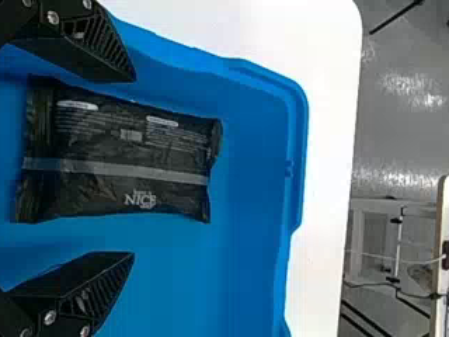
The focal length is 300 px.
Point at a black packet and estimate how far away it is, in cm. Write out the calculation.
Location: (119, 156)
Opposite edges: (25, 149), (211, 169)
Apparent size = √((211 - 25)² + (169 - 149)²) = 187 px
Actual size ≈ 13.1 cm
Depth = focal length · actual size / apparent size = 300 · 13.1 / 187 = 21.0 cm
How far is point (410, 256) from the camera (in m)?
2.35
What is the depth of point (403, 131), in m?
2.19
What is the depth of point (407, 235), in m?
2.27
